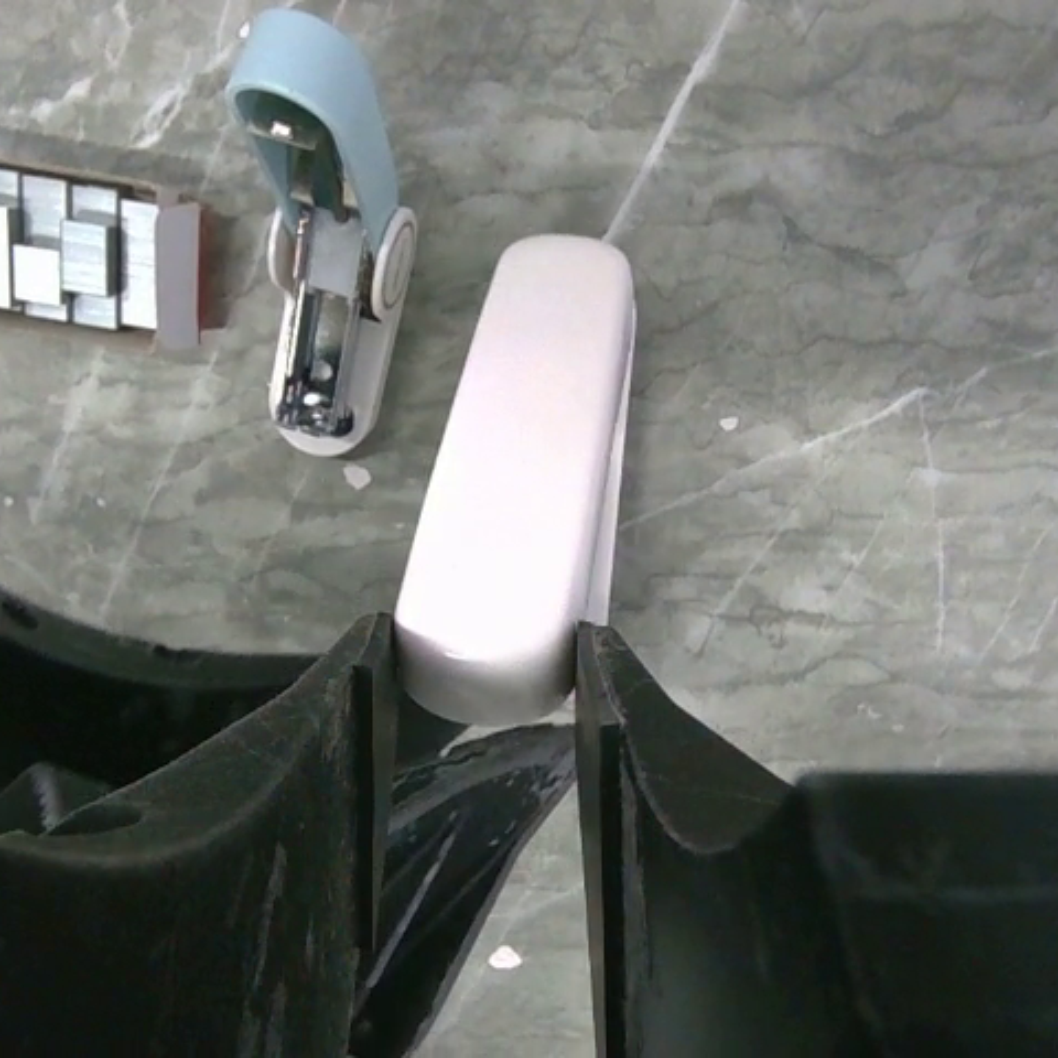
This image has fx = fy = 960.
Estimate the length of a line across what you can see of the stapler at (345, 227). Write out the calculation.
Physical size ≈ 3.3 cm
Edge pixels: (267, 238), (413, 218)
Apparent size = √((413 - 267)² + (238 - 218)²) = 147 px
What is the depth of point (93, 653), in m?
0.179
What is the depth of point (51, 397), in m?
0.262
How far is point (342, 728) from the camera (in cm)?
11.0
